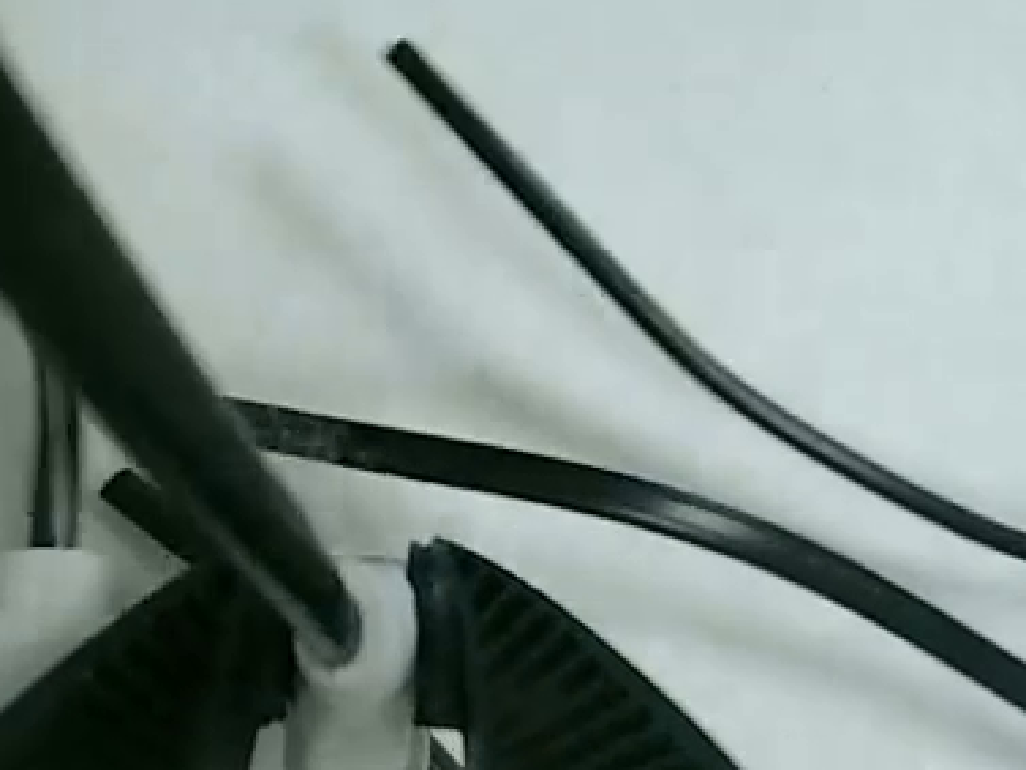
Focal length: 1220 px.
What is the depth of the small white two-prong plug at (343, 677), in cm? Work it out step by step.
True span ≈ 1.1 cm
Endpoints: (300, 677), (415, 677)
Span in pixels = 415 − 300 = 115 px
Distance = focal length × true span / span in pixels = 1220 × 1.1 / 115 = 11.7 cm
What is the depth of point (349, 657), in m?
0.114
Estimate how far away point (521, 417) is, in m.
0.151
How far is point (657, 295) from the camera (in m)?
0.156
